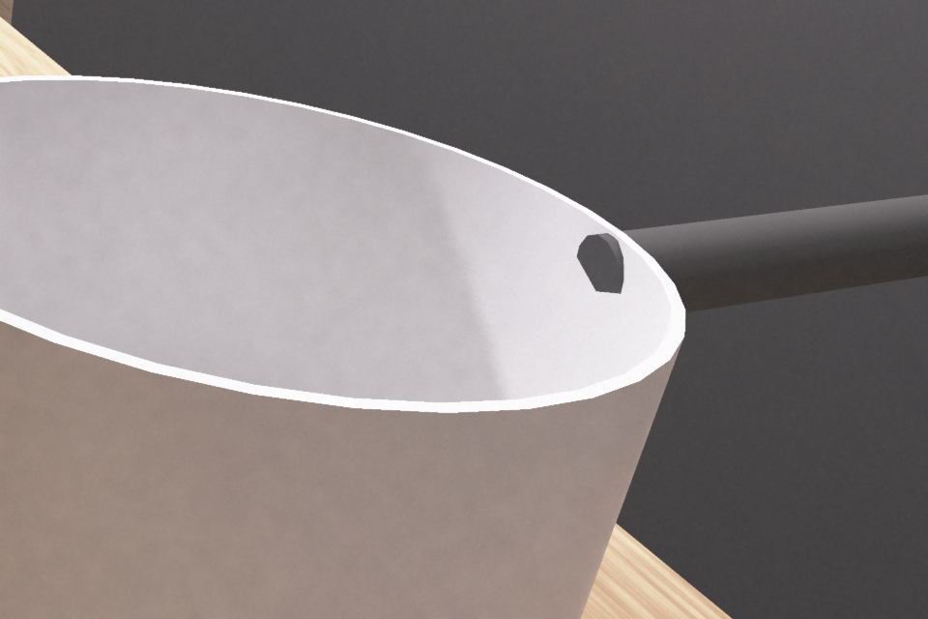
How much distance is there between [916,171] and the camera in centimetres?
64.0

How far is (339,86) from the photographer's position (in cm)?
103.8

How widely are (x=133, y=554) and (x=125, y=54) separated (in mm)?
1234

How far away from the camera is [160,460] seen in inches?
7.37

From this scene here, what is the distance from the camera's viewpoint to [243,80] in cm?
115.9

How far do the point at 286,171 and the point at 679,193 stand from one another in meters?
0.46

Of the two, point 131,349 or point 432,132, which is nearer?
point 131,349

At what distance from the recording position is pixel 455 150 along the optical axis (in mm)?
333

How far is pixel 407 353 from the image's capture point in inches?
13.84

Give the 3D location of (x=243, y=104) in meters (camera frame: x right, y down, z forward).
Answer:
(-0.058, -0.053, 0.333)

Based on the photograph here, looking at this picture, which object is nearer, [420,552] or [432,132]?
[420,552]

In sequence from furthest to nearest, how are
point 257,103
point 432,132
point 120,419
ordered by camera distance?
point 432,132 > point 257,103 > point 120,419

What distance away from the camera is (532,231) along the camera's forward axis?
0.32 m

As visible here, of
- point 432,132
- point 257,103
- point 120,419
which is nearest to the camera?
point 120,419

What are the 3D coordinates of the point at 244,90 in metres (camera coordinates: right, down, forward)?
(-0.200, -0.199, 1.158)

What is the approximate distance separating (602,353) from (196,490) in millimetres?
132

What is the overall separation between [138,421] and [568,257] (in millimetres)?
151

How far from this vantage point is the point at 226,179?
340mm

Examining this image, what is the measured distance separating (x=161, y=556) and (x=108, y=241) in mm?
157

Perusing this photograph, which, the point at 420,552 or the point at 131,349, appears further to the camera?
the point at 131,349

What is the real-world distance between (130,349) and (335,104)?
0.72 metres

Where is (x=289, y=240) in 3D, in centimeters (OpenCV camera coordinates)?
(-4.8, -1.9, 34.9)

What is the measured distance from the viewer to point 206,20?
3.960 feet
